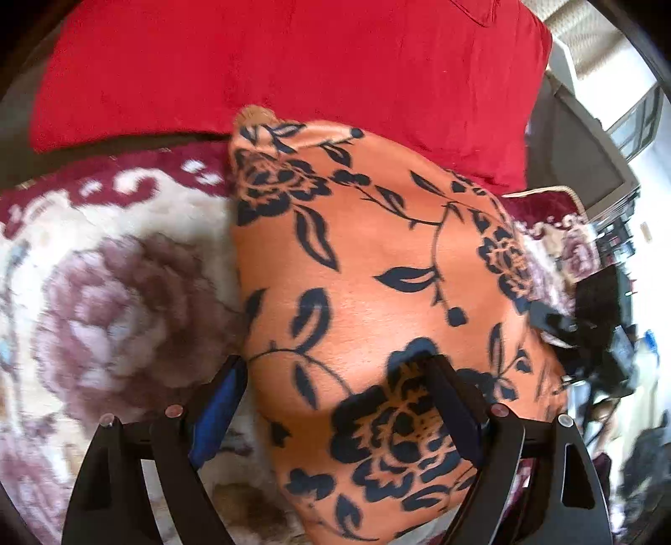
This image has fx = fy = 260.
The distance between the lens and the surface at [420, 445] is 94 millimeters.
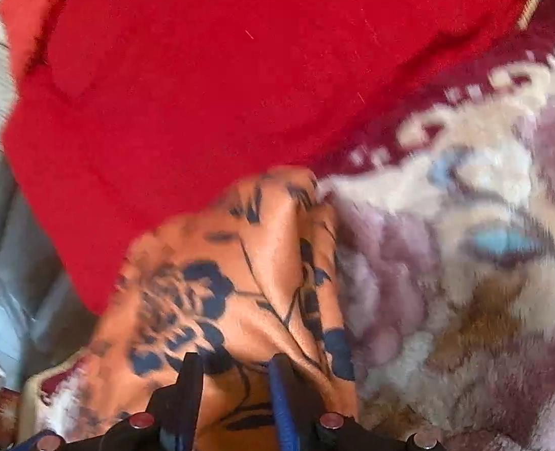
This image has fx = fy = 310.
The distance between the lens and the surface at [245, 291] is 135 millimeters.
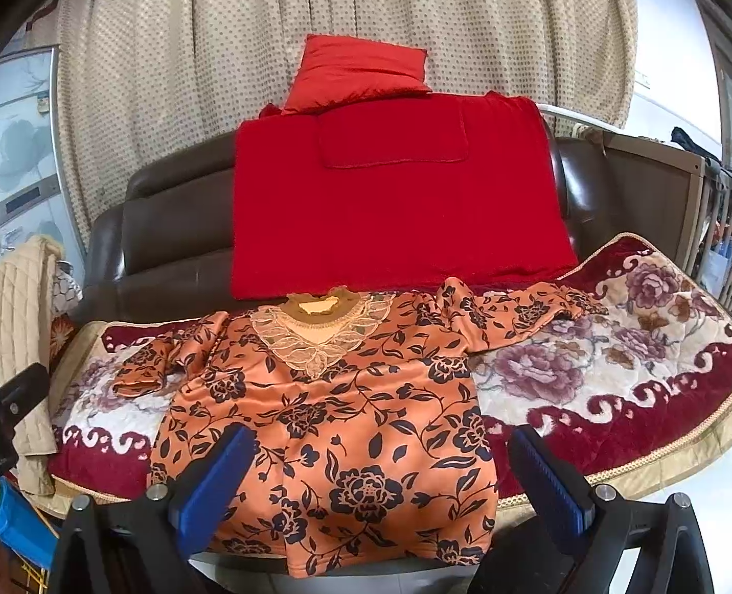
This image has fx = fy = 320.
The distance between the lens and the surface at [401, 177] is 736 millimeters.
